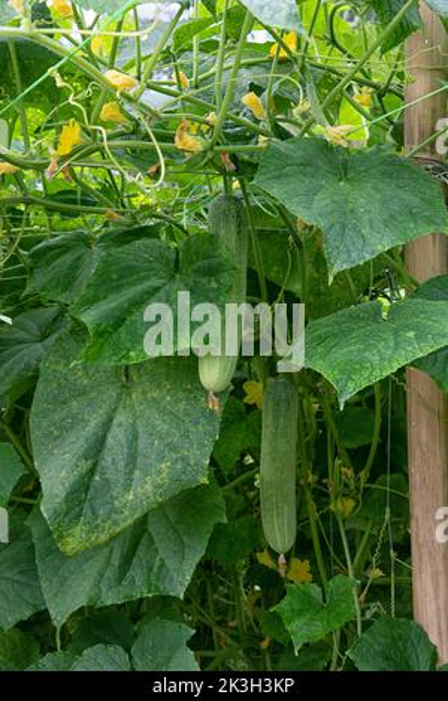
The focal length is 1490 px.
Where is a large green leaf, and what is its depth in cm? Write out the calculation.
Location: (115, 441)
Edges: (48, 522), (188, 357)
Apparent size = √((188 - 48)² + (522 - 357)²) = 216 px
True size ≈ 22.7 cm
Depth = focal length · true size / apparent size = 1490 · 22.7 / 216 = 156.6 cm
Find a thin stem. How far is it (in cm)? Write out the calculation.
Location: (232, 78)
Edges: (212, 145), (250, 14)
Apparent size = √((250 - 212)² + (145 - 14)²) = 136 px
True size ≈ 14.0 cm
Depth = focal length · true size / apparent size = 1490 · 14.0 / 136 = 153.4 cm
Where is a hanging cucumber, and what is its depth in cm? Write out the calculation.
Location: (238, 254)
Edges: (212, 402), (233, 196)
Apparent size = √((233 - 212)² + (402 - 196)²) = 207 px
True size ≈ 22.1 cm
Depth = focal length · true size / apparent size = 1490 · 22.1 / 207 = 159.1 cm
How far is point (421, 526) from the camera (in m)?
1.657
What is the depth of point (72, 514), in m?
1.552
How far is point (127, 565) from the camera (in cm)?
164.2
